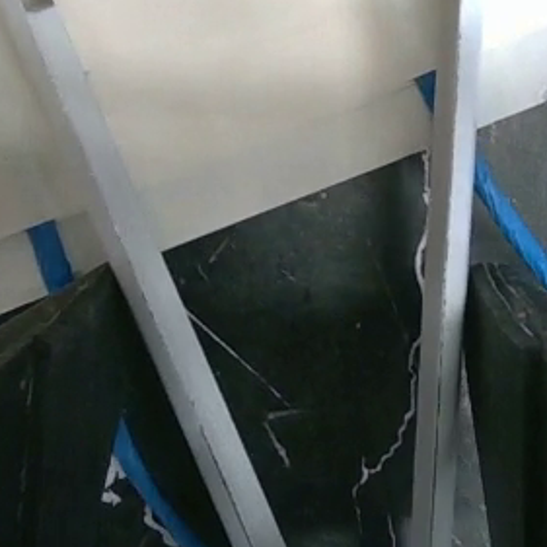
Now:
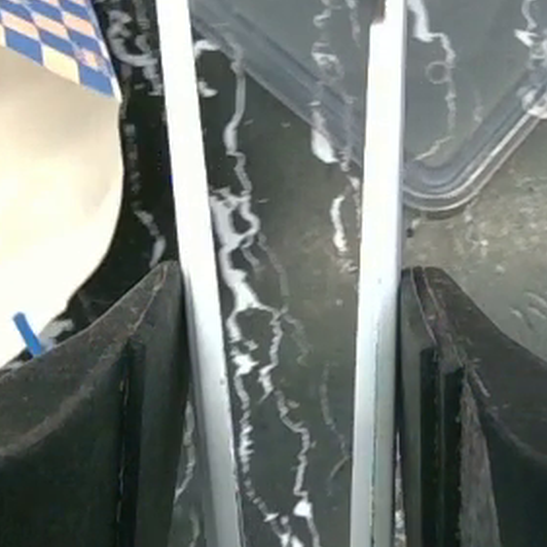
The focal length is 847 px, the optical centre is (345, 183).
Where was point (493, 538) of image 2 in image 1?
on the gripper
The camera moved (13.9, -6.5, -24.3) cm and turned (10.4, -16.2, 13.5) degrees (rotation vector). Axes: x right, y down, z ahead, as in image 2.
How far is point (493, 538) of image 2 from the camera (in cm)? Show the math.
Same point in image 1: it moves with the camera, so can't triangulate
Estimated depth: about 6.4 cm
